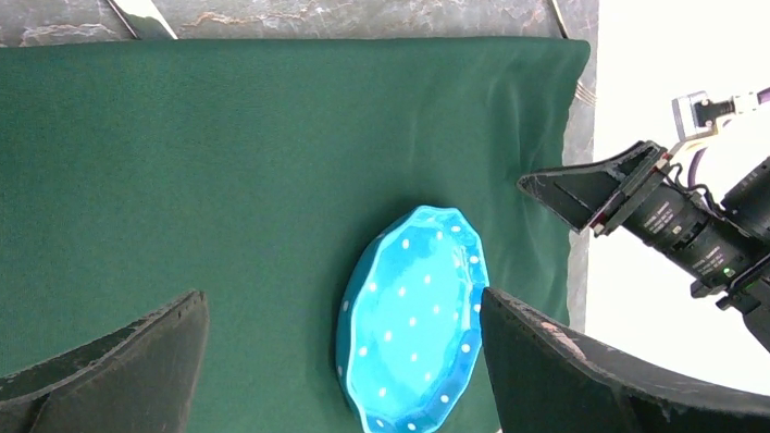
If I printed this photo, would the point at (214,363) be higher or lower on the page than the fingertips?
lower
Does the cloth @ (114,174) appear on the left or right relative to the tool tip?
left
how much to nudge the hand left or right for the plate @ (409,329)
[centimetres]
5.4cm right
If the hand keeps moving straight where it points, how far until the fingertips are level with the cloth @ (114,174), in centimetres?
7.8cm
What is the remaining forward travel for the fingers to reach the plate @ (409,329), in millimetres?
111mm
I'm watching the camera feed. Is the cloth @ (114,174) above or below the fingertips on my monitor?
above
